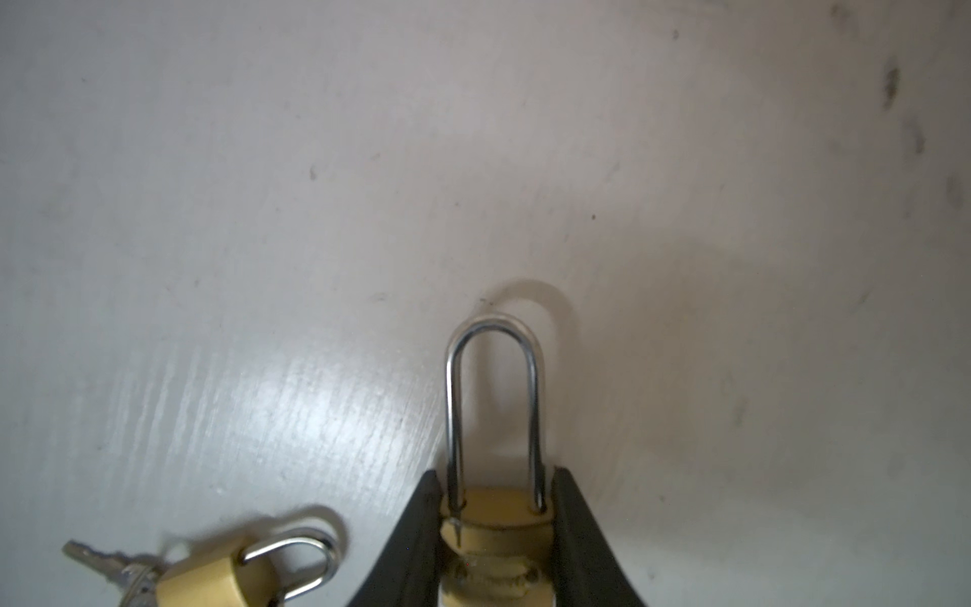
left or right to line up w/ the long-shackle brass padlock at (227, 576)?
=> Left.
left or right to line up w/ the key at (133, 574)?
=> Left.
How far from the tips of my gripper is the long-shackled brass padlock at (497, 521)?
=> 0.011 m.
